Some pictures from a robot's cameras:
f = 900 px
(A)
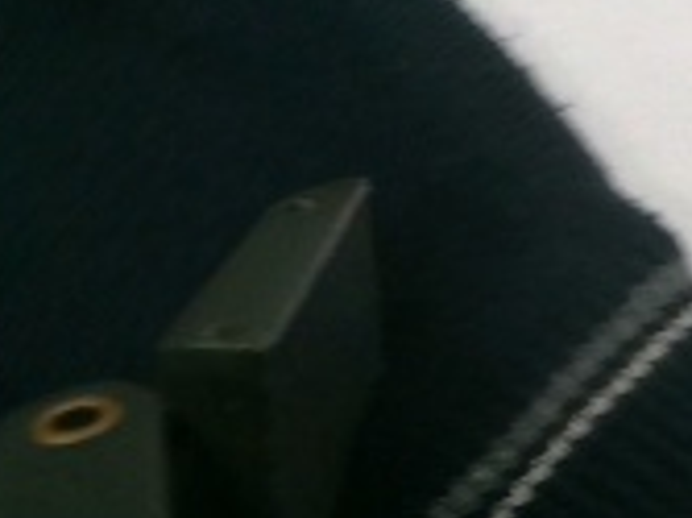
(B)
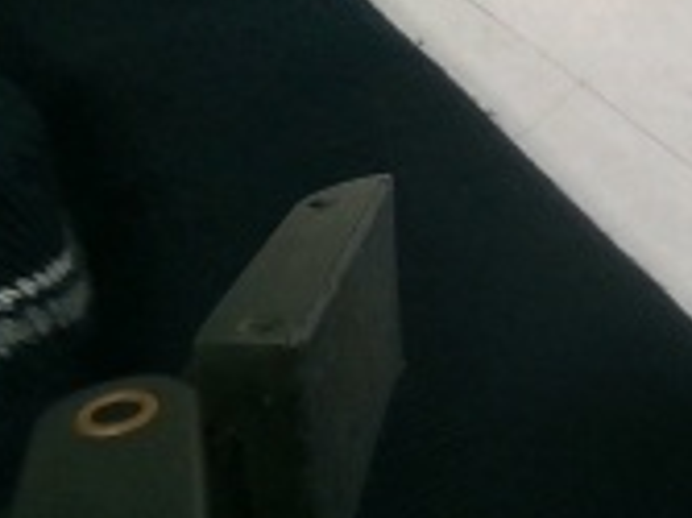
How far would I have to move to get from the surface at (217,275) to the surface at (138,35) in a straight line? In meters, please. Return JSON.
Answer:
{"value_m": 0.062}
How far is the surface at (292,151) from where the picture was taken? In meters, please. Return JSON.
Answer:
{"value_m": 0.171}
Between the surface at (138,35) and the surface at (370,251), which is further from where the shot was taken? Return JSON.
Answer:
{"value": "surface at (138,35)"}
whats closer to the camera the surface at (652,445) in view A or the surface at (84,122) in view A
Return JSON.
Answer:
{"value": "surface at (652,445) in view A"}
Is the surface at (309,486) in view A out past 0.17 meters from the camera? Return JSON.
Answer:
{"value": false}
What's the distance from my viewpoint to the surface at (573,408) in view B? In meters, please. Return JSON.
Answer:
{"value_m": 0.129}
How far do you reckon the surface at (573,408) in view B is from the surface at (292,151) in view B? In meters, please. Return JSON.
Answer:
{"value_m": 0.073}
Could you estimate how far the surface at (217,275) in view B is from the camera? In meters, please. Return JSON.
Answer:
{"value_m": 0.155}
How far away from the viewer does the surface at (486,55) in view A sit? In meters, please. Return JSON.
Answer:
{"value_m": 0.101}
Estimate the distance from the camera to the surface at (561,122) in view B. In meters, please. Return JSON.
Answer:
{"value_m": 0.184}
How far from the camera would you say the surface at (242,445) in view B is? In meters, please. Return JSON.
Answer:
{"value_m": 0.075}
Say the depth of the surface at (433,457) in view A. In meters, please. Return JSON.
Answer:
{"value_m": 0.086}
